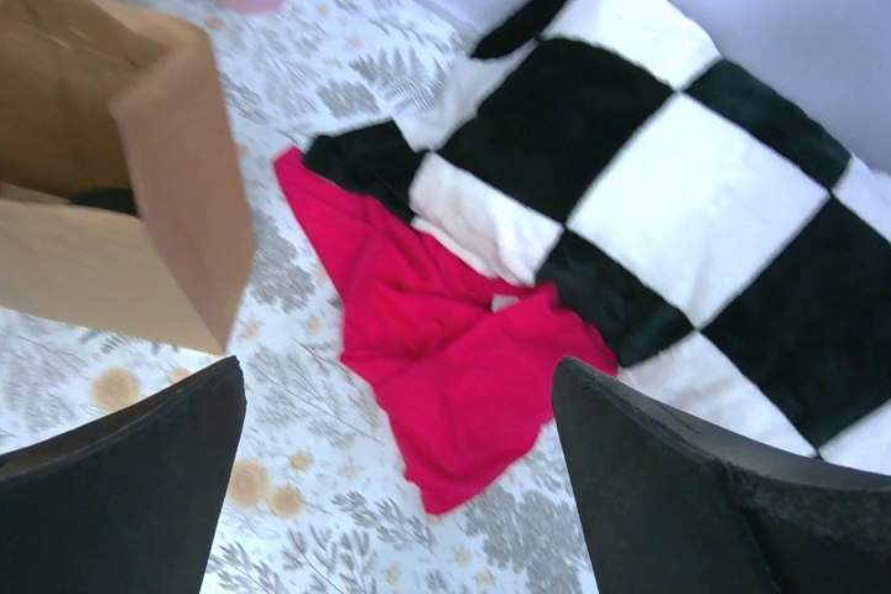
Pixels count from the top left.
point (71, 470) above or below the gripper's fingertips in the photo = below
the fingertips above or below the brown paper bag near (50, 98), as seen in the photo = below
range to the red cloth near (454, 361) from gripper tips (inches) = 15
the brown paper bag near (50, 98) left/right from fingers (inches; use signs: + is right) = -8
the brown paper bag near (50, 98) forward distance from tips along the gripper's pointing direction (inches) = 9
